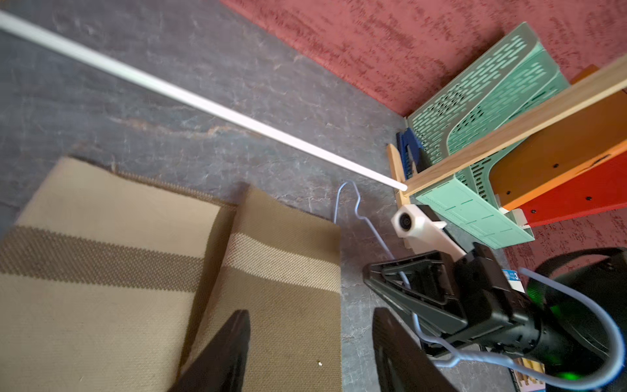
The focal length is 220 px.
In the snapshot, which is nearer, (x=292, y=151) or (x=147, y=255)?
(x=147, y=255)

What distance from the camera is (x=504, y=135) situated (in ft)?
1.035

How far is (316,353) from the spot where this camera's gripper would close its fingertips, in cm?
16.0

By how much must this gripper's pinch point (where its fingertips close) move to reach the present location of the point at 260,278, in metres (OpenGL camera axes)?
(-0.053, -0.030, -0.130)

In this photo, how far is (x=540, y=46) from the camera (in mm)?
453

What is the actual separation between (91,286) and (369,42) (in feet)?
1.926

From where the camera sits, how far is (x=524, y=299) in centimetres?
19.3

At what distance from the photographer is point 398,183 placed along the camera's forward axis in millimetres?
431

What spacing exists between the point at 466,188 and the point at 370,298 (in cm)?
29.6

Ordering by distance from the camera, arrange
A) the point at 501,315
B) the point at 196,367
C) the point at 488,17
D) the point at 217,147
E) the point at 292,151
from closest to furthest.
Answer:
the point at 196,367 → the point at 501,315 → the point at 217,147 → the point at 292,151 → the point at 488,17

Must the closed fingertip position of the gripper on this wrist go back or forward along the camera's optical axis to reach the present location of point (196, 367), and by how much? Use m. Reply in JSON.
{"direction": "back", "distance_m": 0.030}

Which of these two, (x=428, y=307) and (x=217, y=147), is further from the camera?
(x=217, y=147)

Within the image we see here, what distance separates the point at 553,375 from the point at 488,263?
110 millimetres

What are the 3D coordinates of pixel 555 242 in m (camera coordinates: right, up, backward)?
(0.664, -0.122, -0.596)

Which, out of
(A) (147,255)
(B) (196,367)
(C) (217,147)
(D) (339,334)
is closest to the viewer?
(B) (196,367)

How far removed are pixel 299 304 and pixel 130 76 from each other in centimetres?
29.3

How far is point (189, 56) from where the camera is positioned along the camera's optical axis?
31.5 cm

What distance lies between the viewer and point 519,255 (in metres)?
0.651

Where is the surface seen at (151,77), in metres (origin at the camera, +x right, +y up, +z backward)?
(-0.178, 0.121, -0.244)

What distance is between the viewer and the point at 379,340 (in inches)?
3.43

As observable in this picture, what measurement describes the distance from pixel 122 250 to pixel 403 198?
0.429m

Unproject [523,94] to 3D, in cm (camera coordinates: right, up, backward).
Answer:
(43.8, 19.3, -45.2)

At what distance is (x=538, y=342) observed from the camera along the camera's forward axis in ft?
0.594

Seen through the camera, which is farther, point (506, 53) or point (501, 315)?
point (506, 53)

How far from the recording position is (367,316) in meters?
0.301

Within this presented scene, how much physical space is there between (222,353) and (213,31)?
1.436 ft

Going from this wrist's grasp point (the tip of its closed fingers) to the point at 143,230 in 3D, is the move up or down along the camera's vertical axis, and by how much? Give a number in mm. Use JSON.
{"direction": "up", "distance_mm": 20}
